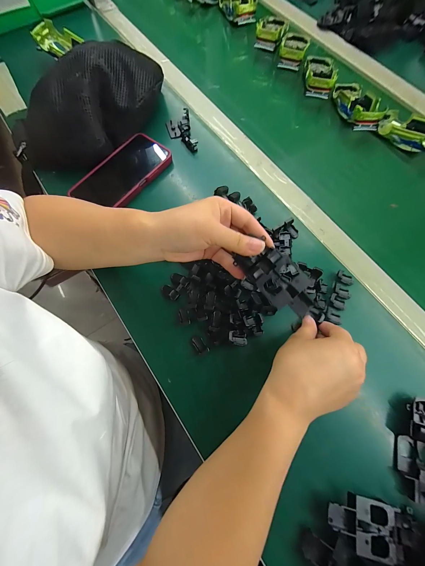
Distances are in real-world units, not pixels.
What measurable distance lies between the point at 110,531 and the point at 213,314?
0.290 meters

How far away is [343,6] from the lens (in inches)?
18.42

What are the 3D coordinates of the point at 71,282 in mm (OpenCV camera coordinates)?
(-638, -1, 1039)

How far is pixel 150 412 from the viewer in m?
0.372

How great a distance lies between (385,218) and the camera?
35.9 centimetres

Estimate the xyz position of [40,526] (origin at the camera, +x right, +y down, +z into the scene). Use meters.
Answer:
(-0.128, 0.181, 0.170)

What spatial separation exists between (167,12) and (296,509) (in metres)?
1.070

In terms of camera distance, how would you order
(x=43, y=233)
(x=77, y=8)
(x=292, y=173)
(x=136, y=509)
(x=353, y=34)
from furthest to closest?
1. (x=77, y=8)
2. (x=353, y=34)
3. (x=292, y=173)
4. (x=136, y=509)
5. (x=43, y=233)

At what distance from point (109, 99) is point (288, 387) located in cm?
47.3

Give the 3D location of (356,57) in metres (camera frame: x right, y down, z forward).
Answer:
(0.300, -0.469, 0.475)

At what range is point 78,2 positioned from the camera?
522 millimetres

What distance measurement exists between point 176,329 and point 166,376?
5.8cm

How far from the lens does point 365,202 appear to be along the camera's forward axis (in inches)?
14.51

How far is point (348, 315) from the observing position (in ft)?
1.014

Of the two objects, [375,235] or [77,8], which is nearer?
[375,235]

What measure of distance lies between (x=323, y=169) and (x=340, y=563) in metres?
0.498

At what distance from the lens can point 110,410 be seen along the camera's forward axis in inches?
9.95

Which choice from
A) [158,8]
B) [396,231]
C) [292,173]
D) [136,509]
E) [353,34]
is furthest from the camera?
[158,8]

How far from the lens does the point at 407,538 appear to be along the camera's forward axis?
0.224m

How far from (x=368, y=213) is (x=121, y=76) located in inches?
17.31

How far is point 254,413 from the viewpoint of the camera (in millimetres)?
214

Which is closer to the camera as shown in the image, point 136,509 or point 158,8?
point 136,509
